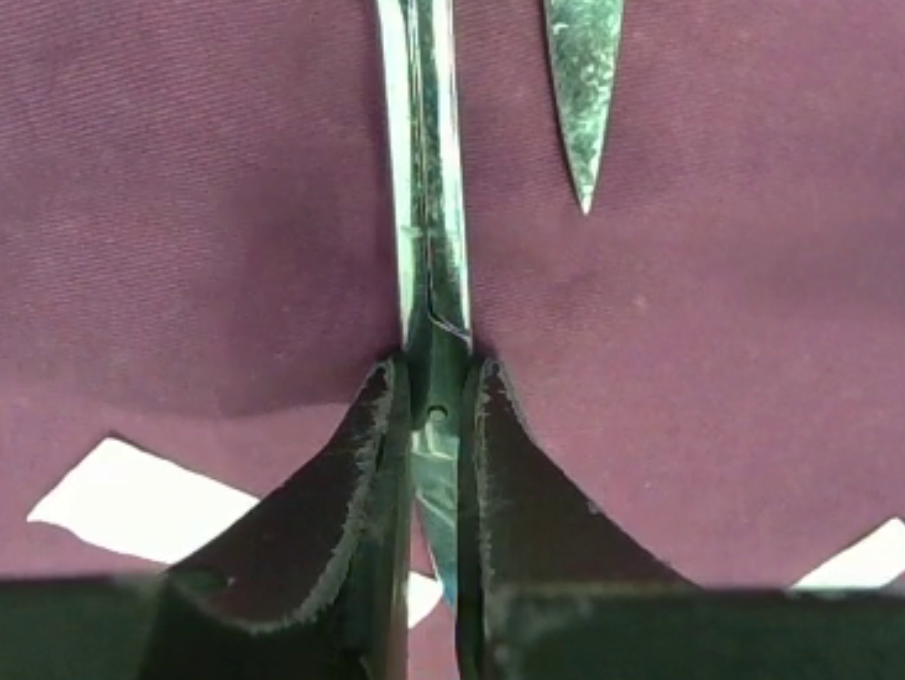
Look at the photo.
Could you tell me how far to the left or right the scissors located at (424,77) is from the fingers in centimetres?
0.1 centimetres left
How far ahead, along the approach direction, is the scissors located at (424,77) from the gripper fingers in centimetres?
1.1 centimetres
